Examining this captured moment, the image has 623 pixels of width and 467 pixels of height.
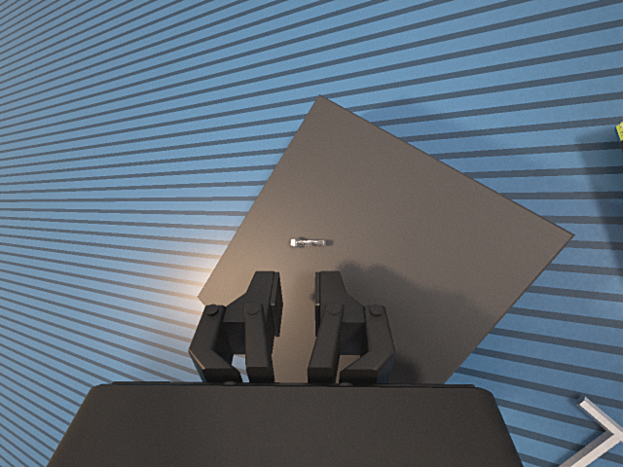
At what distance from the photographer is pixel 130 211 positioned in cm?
28.4

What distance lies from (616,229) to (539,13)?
108 mm

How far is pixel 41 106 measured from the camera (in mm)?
374

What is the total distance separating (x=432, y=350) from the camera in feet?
0.420

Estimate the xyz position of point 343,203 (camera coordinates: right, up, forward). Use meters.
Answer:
(0.015, 0.014, 0.150)

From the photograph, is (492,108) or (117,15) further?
(117,15)

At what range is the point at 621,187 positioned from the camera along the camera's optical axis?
0.134m

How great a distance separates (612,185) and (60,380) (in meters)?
0.453

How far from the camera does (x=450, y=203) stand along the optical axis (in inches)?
5.08

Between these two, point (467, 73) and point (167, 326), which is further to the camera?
point (167, 326)

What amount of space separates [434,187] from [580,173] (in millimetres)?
70

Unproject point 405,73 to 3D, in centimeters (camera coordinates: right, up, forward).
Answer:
(5.4, 9.1, 18.0)

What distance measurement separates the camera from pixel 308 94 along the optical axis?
20.8 centimetres

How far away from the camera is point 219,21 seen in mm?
250

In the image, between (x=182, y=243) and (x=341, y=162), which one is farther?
(x=182, y=243)

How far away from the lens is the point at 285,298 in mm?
161

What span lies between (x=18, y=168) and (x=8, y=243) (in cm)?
9.3
